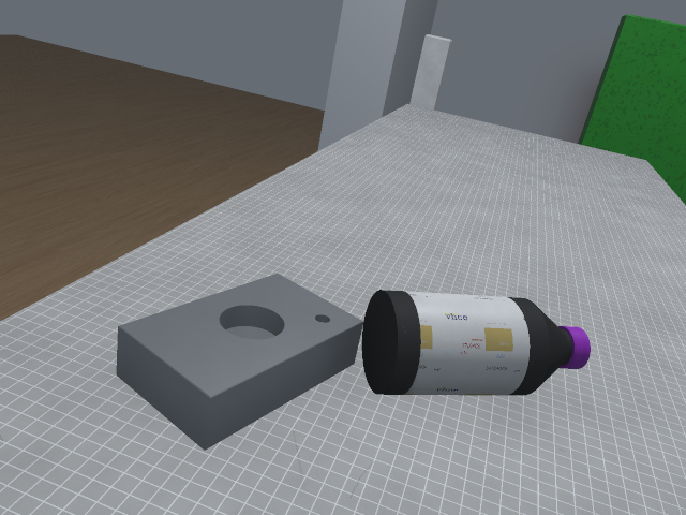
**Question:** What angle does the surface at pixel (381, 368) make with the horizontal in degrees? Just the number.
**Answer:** 90

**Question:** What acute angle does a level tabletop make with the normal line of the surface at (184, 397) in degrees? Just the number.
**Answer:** 0

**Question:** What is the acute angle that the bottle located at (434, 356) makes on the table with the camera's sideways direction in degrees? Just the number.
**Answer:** 13

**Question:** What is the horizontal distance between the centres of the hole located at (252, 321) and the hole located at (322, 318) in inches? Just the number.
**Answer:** 2

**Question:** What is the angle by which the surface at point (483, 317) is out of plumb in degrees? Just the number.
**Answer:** 64

